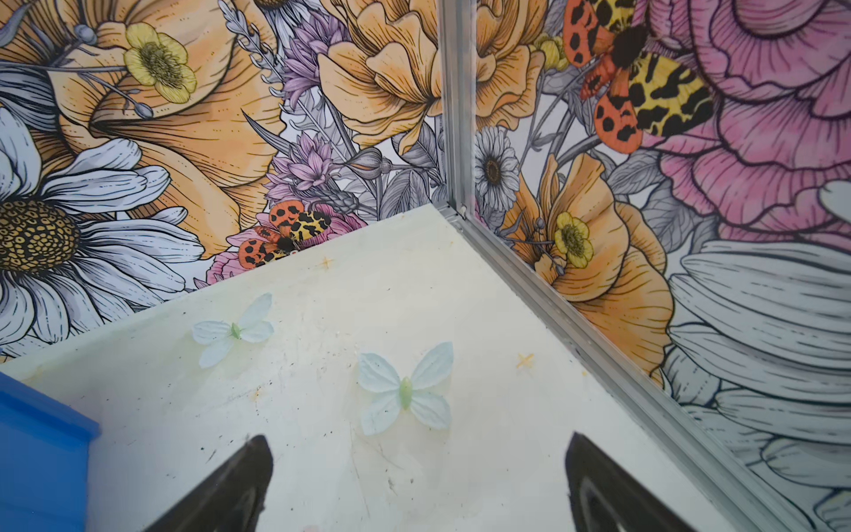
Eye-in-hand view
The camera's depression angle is 43 deg.
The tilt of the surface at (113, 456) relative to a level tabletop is 0 deg.
